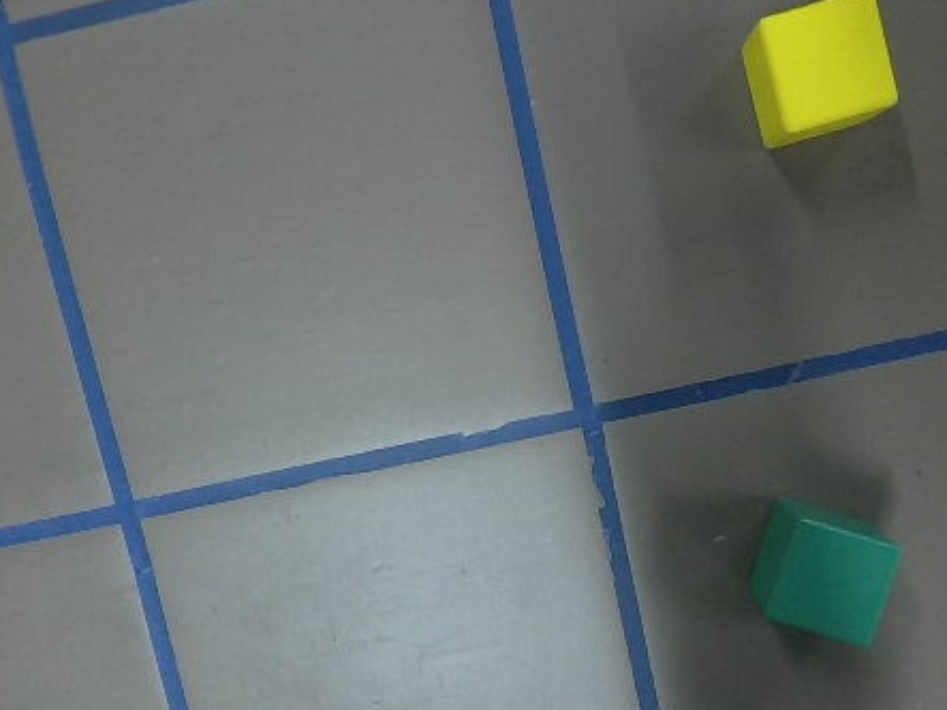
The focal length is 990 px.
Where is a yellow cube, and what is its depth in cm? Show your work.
Pixel: (817, 65)
Edge pixels: (750, 87), (886, 49)
Size in the image = √((886 - 750)² + (87 - 49)²) = 141 px
True size ≈ 6.0 cm
Depth = focal length × true size / size in the image = 990 × 6.0 / 141 = 42.1 cm
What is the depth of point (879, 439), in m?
0.486
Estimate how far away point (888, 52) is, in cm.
41.7
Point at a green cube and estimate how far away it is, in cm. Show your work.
Pixel: (828, 567)
Edge pixels: (759, 553), (888, 591)
Size in the image = √((888 - 759)² + (591 - 553)²) = 134 px
True size ≈ 6.1 cm
Depth = focal length × true size / size in the image = 990 × 6.1 / 134 = 45.1 cm
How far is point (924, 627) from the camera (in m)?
0.497
